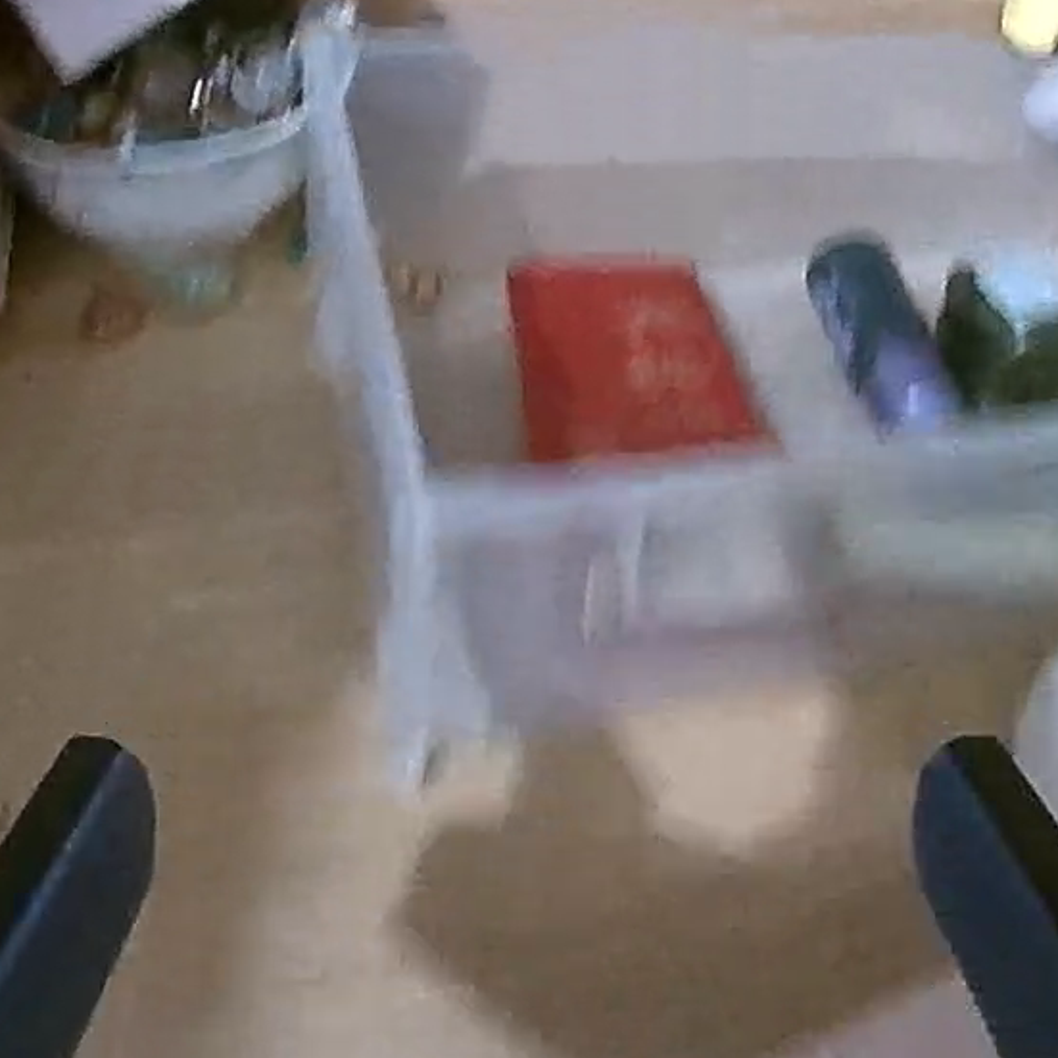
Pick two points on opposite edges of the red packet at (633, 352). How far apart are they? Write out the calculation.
Real span ≈ 5.3 cm
Edge pixels: (519, 365), (725, 343)
Apparent span = sqrt((725 - 519)^2 + (365 - 343)^2) = 207 px
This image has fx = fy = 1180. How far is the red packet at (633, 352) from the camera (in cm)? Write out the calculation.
Distance = focal length * real span / apparent span = 1180 * 5.3 / 207 = 30.2 cm
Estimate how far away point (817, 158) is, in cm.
33.1
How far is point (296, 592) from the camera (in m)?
0.250
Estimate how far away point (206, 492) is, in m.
0.268
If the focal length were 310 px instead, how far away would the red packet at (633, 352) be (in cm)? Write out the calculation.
Distance = focal length * real span / apparent span = 310 * 5.3 / 207 = 7.9 cm
